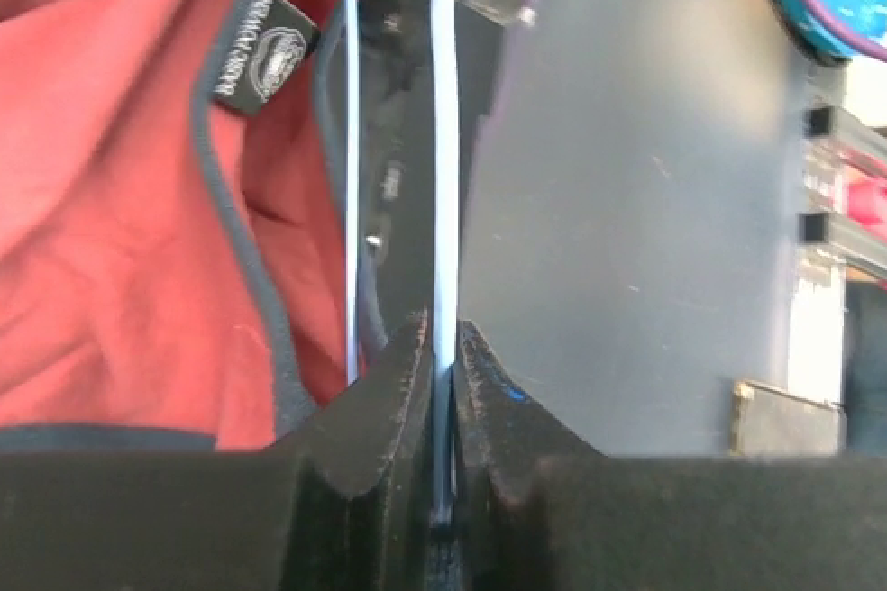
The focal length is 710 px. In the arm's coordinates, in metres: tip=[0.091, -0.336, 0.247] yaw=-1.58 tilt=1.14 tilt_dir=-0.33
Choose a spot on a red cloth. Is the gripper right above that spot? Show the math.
Red cloth: at (69, 289)
Going straight down, the gripper lands at: (173, 345)
Gap right in the image: about -0.055 m
Gap up in the image: about 0.017 m
Image right, in the arm's axes = (cos(yaw), sin(yaw)) = (cos(-1.58), sin(-1.58)) = (-0.009, -1.000)
Image up, in the arm's axes = (-sin(yaw), cos(yaw)) = (1.000, -0.009)
Move = gap right * image right + gap up * image up = -0.055 * (-0.009, -1.000) + 0.017 * (1.000, -0.009) = (0.017, 0.055) m
New position = tip + move = (0.091, -0.336) + (0.017, 0.055) = (0.108, -0.281) m
Length of the move = sqrt(0.017^2 + 0.055^2) = 0.058 m
Lined up (within 0.02 m)? 0.058 >= 0.02, so no
